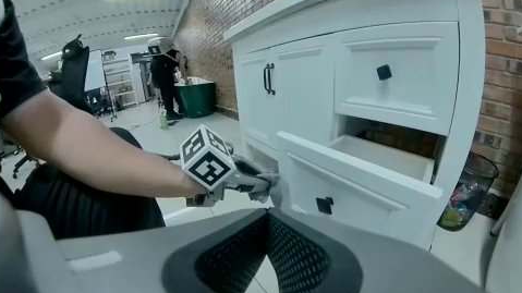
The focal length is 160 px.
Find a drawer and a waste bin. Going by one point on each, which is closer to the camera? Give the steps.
Drawer: at (395, 71), depth: about 30.1 cm
Waste bin: at (196, 95), depth: about 244.5 cm
Depths: 30.1 < 244.5
Closer: drawer
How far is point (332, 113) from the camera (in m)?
0.468
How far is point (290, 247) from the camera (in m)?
0.078
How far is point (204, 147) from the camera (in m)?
0.247
